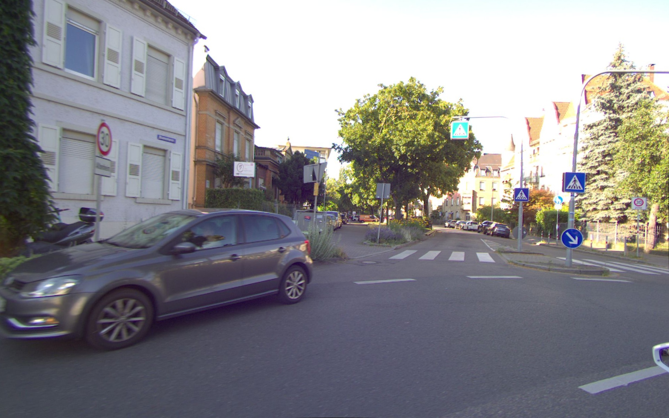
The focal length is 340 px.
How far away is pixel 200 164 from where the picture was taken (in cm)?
1980

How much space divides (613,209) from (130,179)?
30.3 metres

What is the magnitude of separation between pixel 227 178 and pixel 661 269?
20.1m

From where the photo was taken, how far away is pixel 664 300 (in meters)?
6.81

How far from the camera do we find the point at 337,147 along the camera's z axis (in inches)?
1026

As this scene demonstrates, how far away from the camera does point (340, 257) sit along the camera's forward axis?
36.2ft

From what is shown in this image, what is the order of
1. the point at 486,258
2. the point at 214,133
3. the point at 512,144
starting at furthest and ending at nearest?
1. the point at 512,144
2. the point at 214,133
3. the point at 486,258

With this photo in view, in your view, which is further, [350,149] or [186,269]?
[350,149]

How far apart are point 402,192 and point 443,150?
4.32m

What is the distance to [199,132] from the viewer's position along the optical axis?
19921 millimetres

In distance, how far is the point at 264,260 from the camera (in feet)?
16.3

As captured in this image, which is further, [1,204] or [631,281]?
[631,281]

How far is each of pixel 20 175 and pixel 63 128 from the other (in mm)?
6201

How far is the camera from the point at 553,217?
33.1m

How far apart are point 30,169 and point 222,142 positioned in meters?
17.1

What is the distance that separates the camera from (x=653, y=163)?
1943cm

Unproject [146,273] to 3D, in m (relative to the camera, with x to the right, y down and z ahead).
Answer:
(-2.05, 0.64, 3.69)

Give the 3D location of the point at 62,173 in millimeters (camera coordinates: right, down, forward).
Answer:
(-8440, -1131, 10542)

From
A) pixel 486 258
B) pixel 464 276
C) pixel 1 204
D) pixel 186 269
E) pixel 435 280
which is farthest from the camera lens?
pixel 486 258

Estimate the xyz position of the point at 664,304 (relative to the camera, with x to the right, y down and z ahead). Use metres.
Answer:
(6.14, 1.68, 6.43)

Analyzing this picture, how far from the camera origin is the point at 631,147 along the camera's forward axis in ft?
64.1

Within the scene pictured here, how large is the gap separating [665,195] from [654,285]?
13.2 m

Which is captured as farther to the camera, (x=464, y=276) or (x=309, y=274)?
(x=464, y=276)
